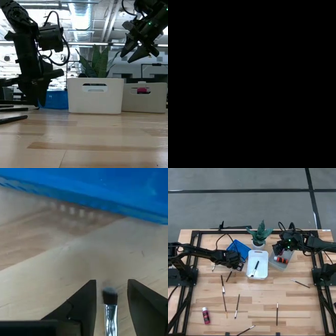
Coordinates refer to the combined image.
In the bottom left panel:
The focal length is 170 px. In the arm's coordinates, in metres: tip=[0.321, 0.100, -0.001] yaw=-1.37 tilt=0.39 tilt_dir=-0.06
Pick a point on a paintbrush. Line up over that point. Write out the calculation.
Paintbrush: at (109, 310)
Where the gripper would land: (111, 285)
Offset right in the image ≈ -0.002 m
Offset up in the image ≈ -0.018 m
Image right, in the arm's axes = (cos(yaw), sin(yaw)) = (cos(-1.37), sin(-1.37)) = (0.199, -0.980)
Image up, in the arm's axes = (-sin(yaw), cos(yaw)) = (0.980, 0.199)
Move = offset right × image right + offset up × image up = -0.002 × (0.199, -0.980) + (-0.018) × (0.980, 0.199) = (-0.018, -0.002) m
Target = tip + move = (0.321, 0.100) + (-0.018, -0.002) = (0.303, 0.098) m
Distance to move = √((-0.018)² + (-0.002)²) = 0.018 m
Lined up before moving (within 0.02 m)? 0.018 < 0.02, so yes
